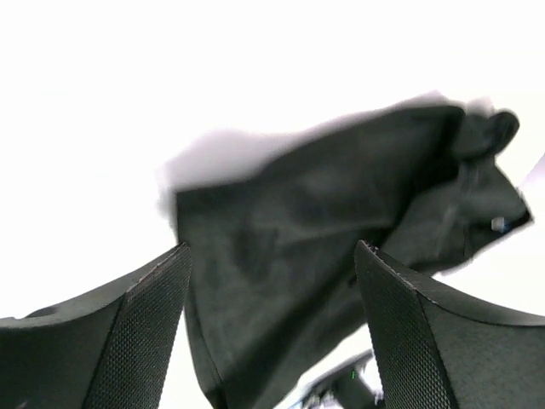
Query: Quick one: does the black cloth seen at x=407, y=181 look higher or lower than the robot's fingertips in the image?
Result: higher
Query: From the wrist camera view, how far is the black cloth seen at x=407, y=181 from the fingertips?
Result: about 17.8 centimeters
